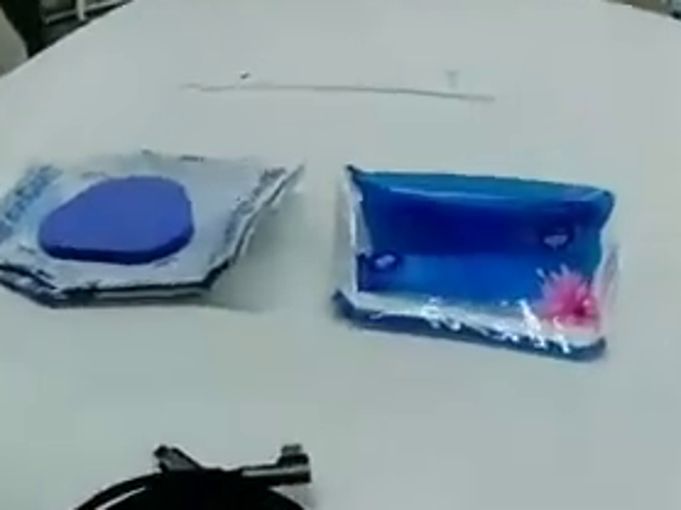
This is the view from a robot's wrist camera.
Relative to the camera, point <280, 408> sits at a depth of 7.8 inches.
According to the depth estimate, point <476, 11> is 25.6 inches from the camera.
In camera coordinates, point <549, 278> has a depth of 9.1 inches.
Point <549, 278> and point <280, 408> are 5.4 inches apart.
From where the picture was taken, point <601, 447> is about 6.9 inches away.
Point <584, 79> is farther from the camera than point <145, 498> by 11.8 inches.
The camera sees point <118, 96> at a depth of 19.2 inches.
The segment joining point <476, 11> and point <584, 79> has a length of 10.2 inches.
